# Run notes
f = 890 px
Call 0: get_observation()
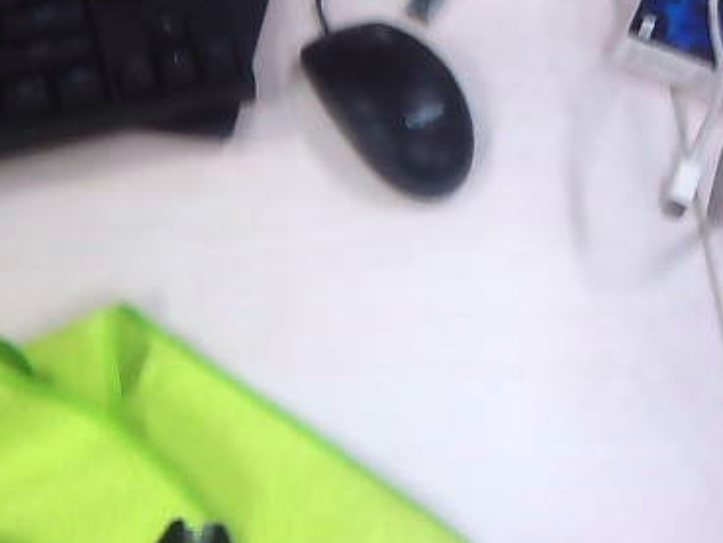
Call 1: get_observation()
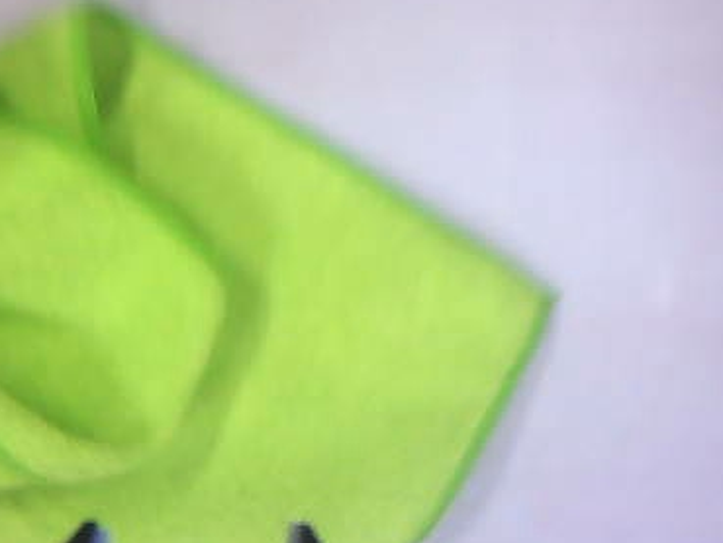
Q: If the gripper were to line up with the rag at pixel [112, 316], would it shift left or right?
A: Hmm, left.
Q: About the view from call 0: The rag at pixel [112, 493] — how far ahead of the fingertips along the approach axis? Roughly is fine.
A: 17 cm ahead.
